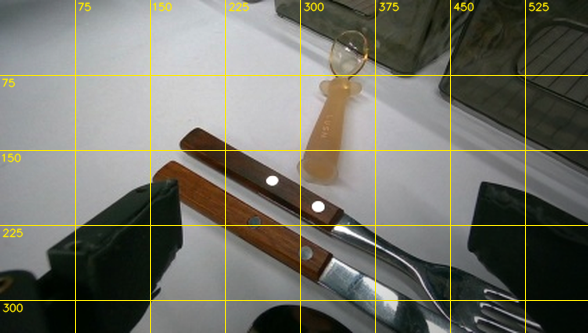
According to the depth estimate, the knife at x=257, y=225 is 0.133 metres from the camera.
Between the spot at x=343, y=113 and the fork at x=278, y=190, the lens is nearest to the fork at x=278, y=190.
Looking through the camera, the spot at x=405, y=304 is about 0.115 metres away.
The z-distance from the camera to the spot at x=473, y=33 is 0.164 metres.
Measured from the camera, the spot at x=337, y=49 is 0.236 metres away.
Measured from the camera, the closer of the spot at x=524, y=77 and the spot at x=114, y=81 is the spot at x=524, y=77.
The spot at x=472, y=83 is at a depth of 0.178 metres.
